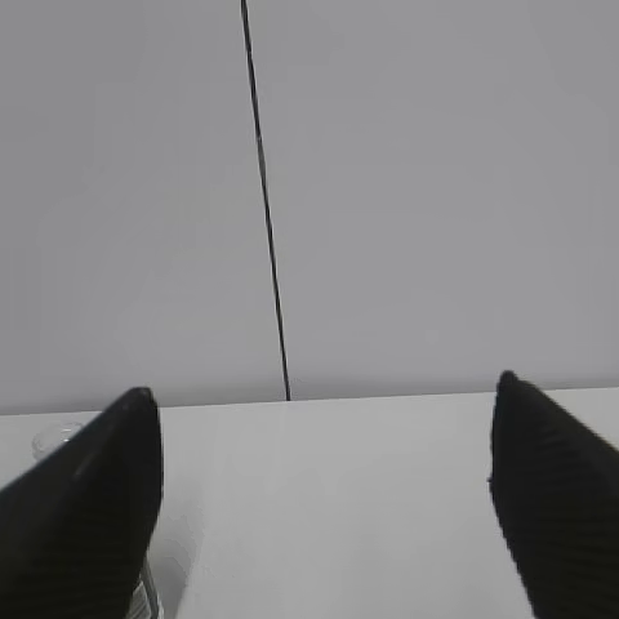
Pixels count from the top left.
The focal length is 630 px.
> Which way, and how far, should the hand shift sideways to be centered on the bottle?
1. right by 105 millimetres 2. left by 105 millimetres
2
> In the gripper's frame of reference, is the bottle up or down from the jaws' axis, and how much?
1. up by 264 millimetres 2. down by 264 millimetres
2
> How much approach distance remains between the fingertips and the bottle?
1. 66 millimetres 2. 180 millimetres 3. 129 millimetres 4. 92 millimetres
2
